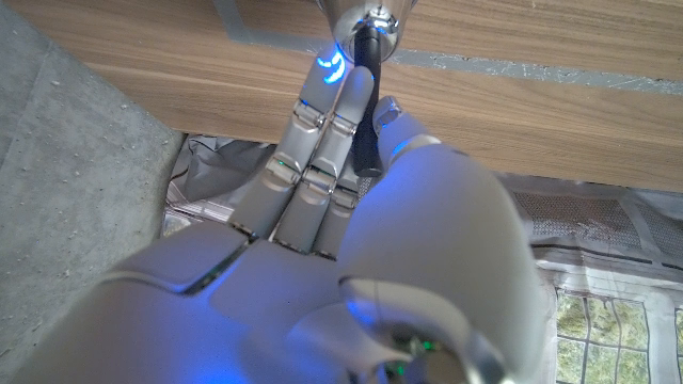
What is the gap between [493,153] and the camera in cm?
42.7

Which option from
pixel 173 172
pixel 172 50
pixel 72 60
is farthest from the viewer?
pixel 173 172

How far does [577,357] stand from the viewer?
15.13 inches

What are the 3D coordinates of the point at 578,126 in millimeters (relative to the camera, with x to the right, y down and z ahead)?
(323, -95, 327)

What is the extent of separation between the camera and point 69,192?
0.311m

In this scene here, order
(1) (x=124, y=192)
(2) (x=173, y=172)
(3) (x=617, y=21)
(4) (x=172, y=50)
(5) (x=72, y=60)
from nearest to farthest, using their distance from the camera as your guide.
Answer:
(3) (x=617, y=21) → (4) (x=172, y=50) → (5) (x=72, y=60) → (1) (x=124, y=192) → (2) (x=173, y=172)

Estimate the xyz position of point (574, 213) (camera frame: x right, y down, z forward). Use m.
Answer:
(0.442, 0.024, 0.456)

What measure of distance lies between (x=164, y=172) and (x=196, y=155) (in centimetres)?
7.8

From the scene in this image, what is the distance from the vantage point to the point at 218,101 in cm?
35.5

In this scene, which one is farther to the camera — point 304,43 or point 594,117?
point 594,117

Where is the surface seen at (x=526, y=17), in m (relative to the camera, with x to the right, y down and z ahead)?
(0.148, -0.138, 0.193)

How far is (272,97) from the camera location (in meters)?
0.331

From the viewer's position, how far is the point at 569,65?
0.765 ft

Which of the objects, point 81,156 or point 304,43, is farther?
point 81,156

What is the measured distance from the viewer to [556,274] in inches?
16.13

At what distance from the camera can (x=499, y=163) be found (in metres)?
0.467

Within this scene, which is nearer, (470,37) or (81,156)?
(470,37)

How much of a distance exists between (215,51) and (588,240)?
2.128 feet

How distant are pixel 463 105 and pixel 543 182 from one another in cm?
34.3

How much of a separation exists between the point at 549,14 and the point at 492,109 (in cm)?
12.7

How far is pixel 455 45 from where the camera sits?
0.733 feet

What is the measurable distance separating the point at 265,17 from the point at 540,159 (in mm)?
488

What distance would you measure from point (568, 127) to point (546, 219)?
185 millimetres
